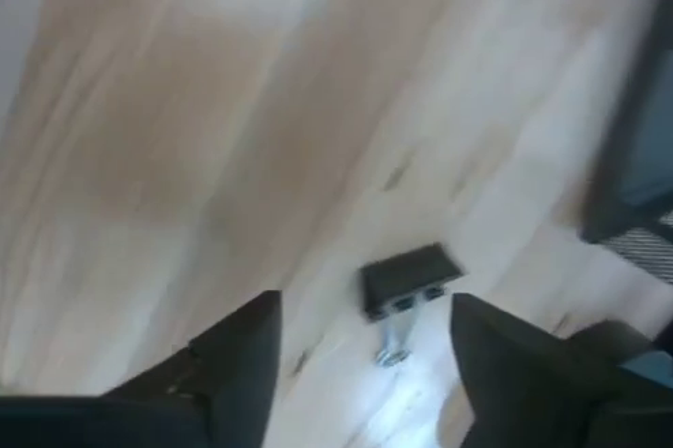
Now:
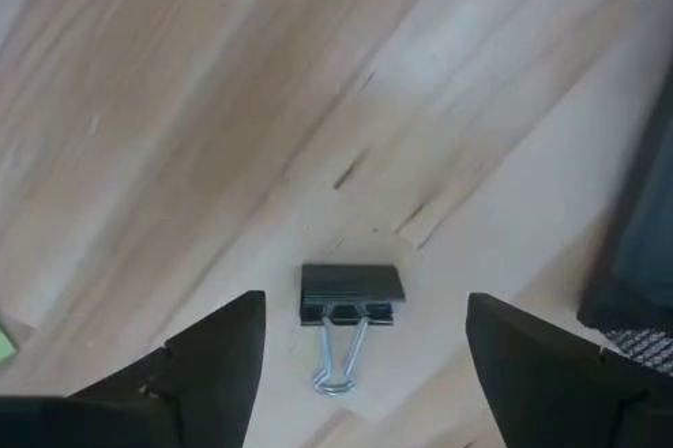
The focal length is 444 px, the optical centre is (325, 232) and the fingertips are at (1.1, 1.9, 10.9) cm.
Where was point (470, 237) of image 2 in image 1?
[502, 194]
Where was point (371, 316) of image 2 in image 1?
[426, 296]
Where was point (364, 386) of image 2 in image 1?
[418, 348]
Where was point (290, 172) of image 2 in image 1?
[343, 187]
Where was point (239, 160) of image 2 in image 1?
[292, 189]
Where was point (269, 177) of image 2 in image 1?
[326, 196]
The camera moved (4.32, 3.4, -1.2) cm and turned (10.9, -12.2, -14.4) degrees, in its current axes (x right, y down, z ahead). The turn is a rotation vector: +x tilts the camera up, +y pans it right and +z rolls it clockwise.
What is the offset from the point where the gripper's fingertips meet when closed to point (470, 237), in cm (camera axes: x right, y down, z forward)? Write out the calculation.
In image 1: (502, 194)
Lens distortion: small
With the camera's turn undone = (502, 194) rotated by (-10.9, 12.2, 14.4) degrees = (619, 343)
Disparity in x = 619 - 470 = 149 px
Pixels from centre = 619 - 325 = 294 px
Depth = (focal length · move right - pixels from centre · move ahead) / disparity = (444 · 4.32 - 294 · (-1.2)) / 149 = (1918.08 - (-352.8)) / 149 = 2270.88 / 149 = 15.2 cm
Right of the camera = (x - centre x) · depth / focal length = (470 - 325) · 15.2 / 444 = 5.0 cm
Down from the camera = (y - centre y) · depth / focal length = (237 - 232) · 15.2 / 444 = 0.2 cm
Offset = (right, down, depth) - fingertips = (5.0, 0.2, 15.2) - (1.1, 1.9, 10.9) = (3.9, -1.7, 4.3) cm
Between the fingers? no
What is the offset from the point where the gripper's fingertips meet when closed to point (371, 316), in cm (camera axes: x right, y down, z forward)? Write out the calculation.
In image 1: (426, 296)
Lens distortion: small
With the camera's turn undone = (426, 296) rotated by (-10.9, 12.2, 14.4) degrees = (506, 433)
Disparity in x = 506 - 371 = 135 px
Pixels from centre = 506 - 325 = 181 px
Depth = (focal length · move right - pixels from centre · move ahead) / disparity = (444 · 4.32 - 181 · (-1.2)) / 135 = (1918.08 - (-217.2)) / 135 = 2135.28 / 135 = 15.8 cm
Right of the camera = (x - centre x) · depth / focal length = (371 - 325) · 15.8 / 444 = 1.6 cm
Down from the camera = (y - centre y) · depth / focal length = (316 - 232) · 15.8 / 444 = 3.0 cm
Offset = (right, down, depth) - fingertips = (1.6, 3.0, 15.8) - (1.1, 1.9, 10.9) = (0.5, 1.1, 4.9) cm
Between the fingers? no
